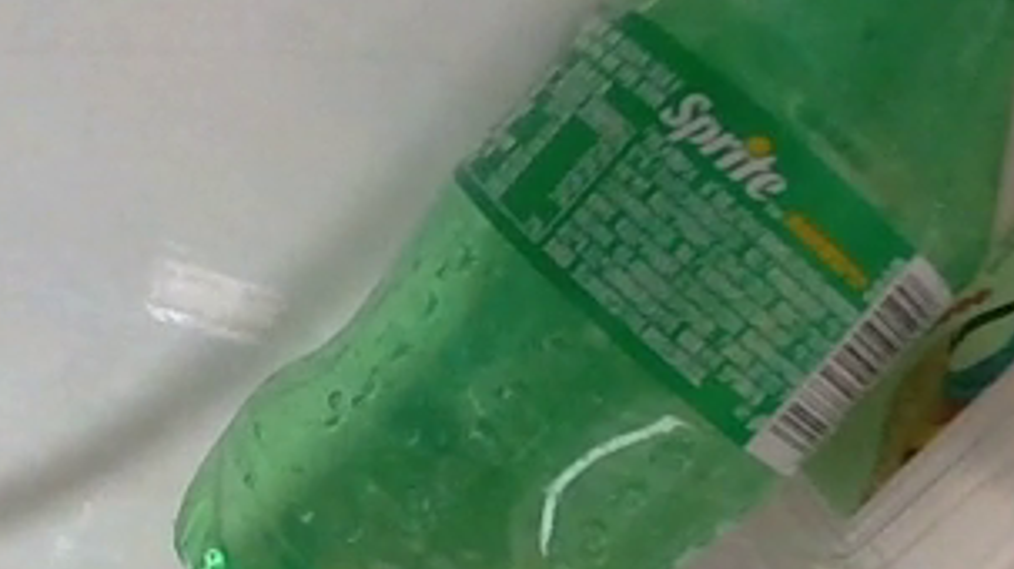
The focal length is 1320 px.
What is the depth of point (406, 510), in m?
0.158
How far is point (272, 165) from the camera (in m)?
0.205
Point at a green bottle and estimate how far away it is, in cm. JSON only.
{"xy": [737, 199], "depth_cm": 15.0}
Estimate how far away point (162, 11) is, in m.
0.198
